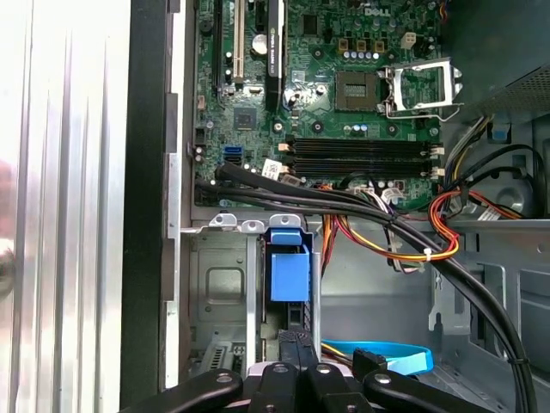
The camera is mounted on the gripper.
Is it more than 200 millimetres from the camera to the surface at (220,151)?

yes

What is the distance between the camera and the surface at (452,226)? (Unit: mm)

312 millimetres

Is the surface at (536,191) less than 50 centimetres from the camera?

yes

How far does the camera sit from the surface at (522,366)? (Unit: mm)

212 millimetres

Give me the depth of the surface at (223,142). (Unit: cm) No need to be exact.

33 centimetres

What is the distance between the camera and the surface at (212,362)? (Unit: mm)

285 millimetres

